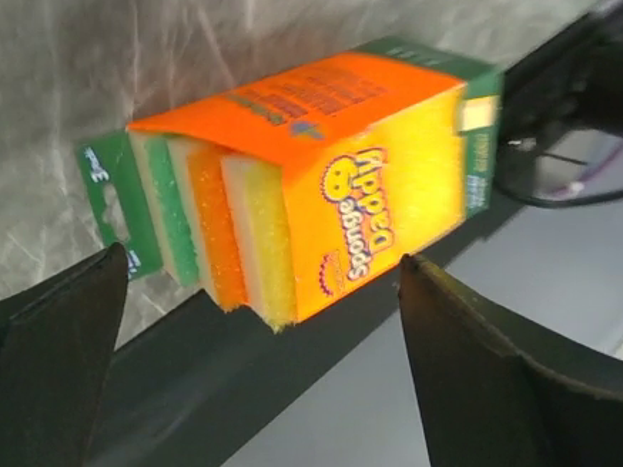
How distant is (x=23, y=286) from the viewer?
21.1 cm

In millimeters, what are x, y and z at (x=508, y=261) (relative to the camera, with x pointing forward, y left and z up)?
(466, -160, -22)

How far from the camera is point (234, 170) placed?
18.4cm

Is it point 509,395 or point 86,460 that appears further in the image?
point 86,460

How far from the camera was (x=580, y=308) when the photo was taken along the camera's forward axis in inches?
24.79

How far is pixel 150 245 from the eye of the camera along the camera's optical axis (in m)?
0.235

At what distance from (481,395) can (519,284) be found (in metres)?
0.436

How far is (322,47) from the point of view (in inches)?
9.94

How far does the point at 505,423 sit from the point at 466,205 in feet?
0.611

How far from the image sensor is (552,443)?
68 mm

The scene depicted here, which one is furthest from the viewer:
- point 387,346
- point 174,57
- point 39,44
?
point 387,346

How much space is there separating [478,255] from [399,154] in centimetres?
24.1

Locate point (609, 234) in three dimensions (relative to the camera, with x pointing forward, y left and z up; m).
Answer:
(0.592, -0.309, 0.000)

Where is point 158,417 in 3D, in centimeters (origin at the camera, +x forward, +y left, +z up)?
(28.4, 7.7, -9.3)

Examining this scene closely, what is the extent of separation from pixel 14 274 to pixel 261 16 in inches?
5.55

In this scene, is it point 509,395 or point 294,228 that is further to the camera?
point 294,228

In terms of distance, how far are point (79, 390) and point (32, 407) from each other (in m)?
0.022

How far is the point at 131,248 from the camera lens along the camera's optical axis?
0.233 m

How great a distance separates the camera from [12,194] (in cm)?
19.3

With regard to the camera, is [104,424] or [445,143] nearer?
[445,143]

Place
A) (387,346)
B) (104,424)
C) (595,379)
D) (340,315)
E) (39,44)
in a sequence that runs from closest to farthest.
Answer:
(595,379) < (39,44) < (104,424) < (340,315) < (387,346)

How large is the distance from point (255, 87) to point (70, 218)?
0.298 feet

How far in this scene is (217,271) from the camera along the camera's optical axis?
0.215 meters
